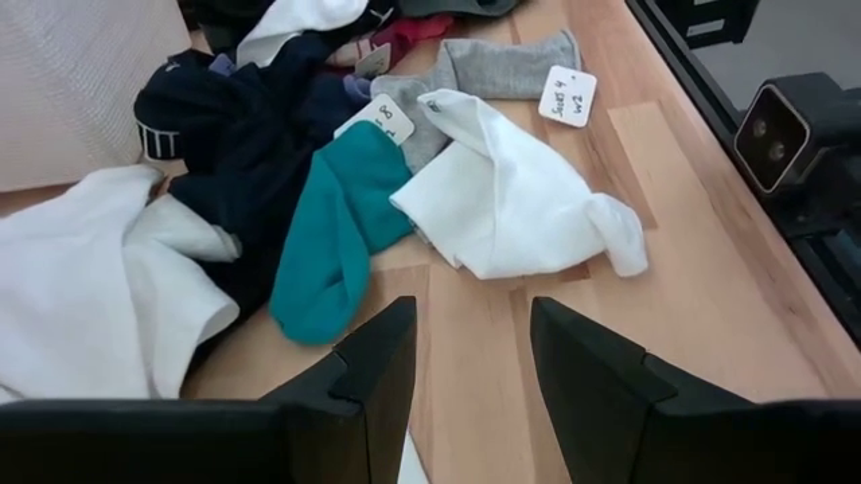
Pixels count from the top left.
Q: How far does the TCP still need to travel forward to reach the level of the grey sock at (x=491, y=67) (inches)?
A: Still 10.3 in.
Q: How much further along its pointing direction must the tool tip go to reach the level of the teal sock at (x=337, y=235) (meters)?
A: 0.148 m or so.
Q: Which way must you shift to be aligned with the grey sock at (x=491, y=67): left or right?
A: Right, judging by the image.
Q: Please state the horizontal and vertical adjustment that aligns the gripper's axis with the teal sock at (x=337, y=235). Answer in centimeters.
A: Go 6.8 cm to the left and 2.7 cm down.
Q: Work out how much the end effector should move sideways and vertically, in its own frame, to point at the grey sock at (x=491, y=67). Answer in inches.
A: To line the gripper up with the grey sock at (x=491, y=67) in its own frame, it should move 1.3 in to the right and 2.7 in up.
